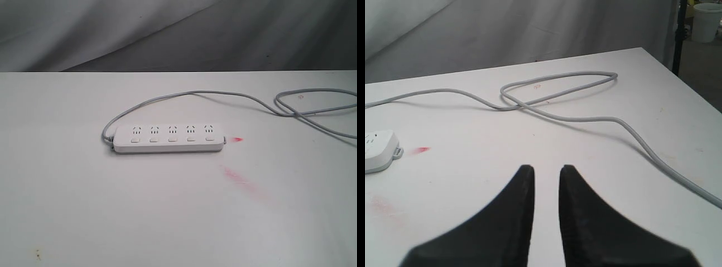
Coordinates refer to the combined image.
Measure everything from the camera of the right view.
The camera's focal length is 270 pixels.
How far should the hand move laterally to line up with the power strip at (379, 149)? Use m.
0.228 m to the left.
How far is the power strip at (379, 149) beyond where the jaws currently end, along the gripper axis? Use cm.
25.2 cm.
